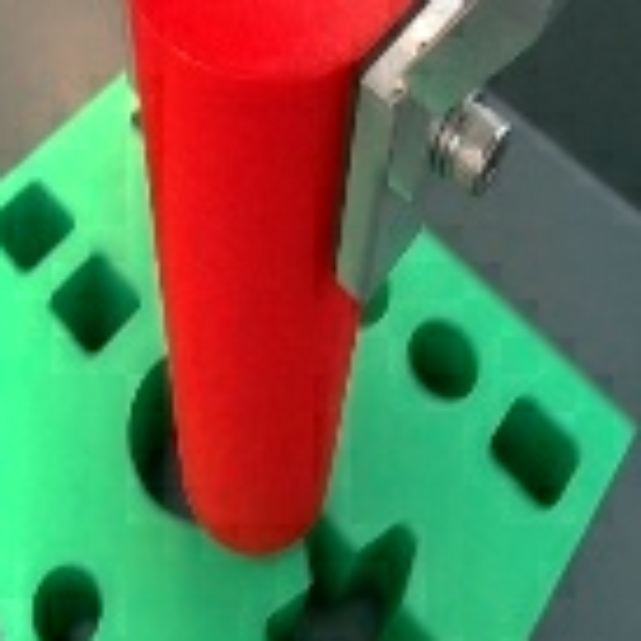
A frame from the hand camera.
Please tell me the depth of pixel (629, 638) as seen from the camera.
around 11.6 inches

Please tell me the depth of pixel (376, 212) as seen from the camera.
around 4.8 inches

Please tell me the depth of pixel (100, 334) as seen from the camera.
around 11.8 inches

